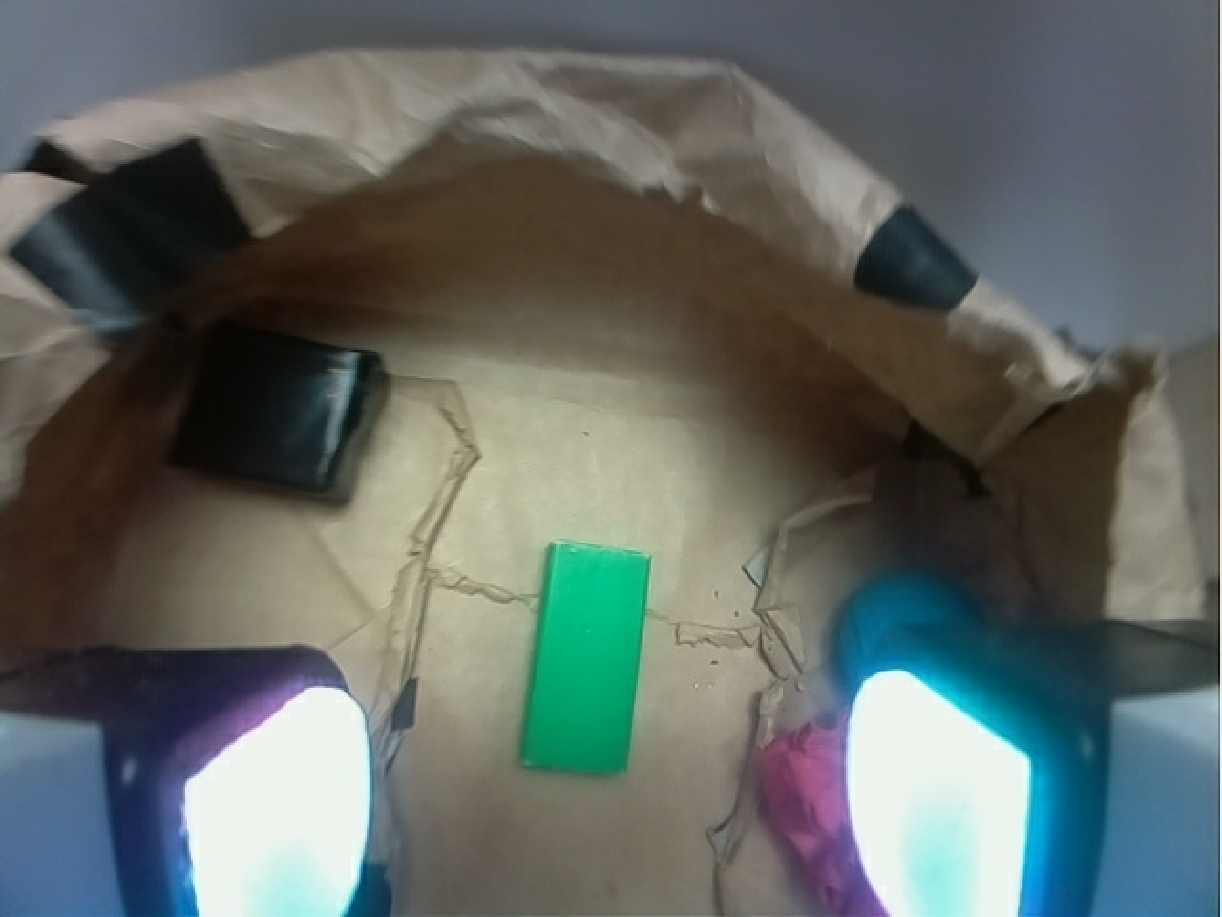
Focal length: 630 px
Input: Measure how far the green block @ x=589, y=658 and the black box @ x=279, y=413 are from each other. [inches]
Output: 4.4
